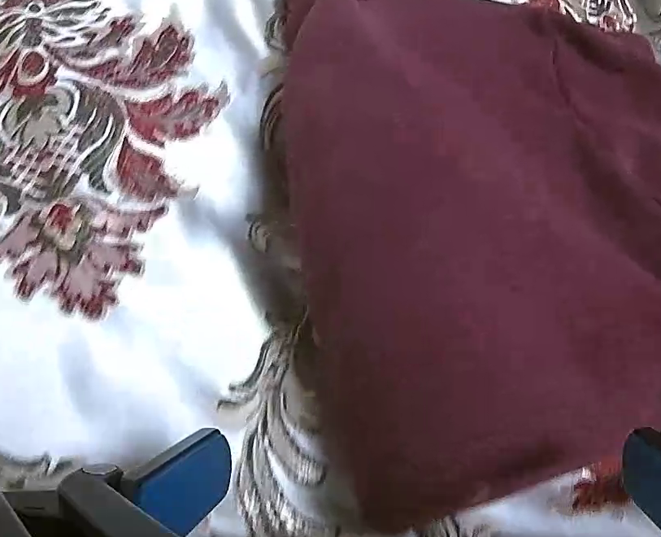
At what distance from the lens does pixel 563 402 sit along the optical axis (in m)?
0.199

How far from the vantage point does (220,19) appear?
0.295 m

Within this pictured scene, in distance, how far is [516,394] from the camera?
7.78 inches

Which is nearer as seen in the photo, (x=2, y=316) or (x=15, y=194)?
(x=2, y=316)

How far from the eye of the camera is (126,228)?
0.794ft

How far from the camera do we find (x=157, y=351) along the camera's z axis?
0.711 feet

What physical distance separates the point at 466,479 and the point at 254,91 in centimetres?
20.1

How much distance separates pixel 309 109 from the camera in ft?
0.817

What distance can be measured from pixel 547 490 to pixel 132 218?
19.6 cm

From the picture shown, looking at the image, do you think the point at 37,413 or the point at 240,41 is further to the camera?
the point at 240,41

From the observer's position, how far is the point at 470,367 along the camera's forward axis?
0.200m

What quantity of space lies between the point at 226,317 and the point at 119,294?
0.043 meters

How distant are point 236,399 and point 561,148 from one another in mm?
195

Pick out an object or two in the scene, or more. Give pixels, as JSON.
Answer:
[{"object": "folded maroon garment", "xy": [502, 231]}]

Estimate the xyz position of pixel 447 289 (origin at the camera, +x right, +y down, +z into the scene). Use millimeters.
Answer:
(40, 7, 209)

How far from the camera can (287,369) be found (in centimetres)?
22.3

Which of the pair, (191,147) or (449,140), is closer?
(449,140)

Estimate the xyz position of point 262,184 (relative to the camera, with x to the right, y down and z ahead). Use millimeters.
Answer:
(-31, -38, 274)
